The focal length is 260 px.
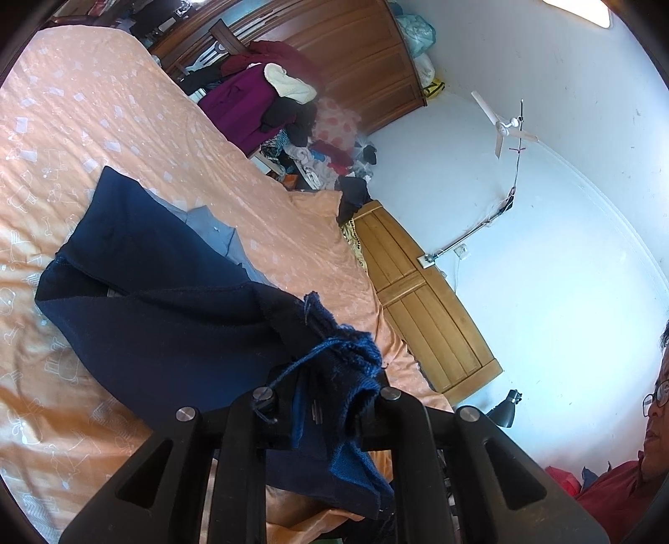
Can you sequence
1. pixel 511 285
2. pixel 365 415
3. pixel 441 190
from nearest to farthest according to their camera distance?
pixel 365 415 < pixel 511 285 < pixel 441 190

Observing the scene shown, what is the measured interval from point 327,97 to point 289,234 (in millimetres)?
1495

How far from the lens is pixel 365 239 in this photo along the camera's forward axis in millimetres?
1819

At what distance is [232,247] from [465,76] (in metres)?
2.663

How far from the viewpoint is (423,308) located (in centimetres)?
144.1

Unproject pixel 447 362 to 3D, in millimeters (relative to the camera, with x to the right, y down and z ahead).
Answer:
(615, 457, 1241)

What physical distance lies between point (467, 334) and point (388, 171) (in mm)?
1498

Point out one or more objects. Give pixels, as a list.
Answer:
- orange bedsheet [84,126]
- navy garment [167,318]

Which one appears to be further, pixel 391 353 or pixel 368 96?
pixel 368 96

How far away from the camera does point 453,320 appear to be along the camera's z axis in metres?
1.348

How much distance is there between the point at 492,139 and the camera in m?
1.673

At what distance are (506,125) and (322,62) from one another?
1533 mm

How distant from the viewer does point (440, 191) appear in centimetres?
176.5

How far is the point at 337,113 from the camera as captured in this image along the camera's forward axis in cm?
173.7

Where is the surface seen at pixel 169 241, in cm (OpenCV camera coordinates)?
(-25.5, -5.7, 34.0)

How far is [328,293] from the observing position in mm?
976

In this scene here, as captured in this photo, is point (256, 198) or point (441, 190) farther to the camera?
point (441, 190)

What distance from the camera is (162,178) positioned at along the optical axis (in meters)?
0.416
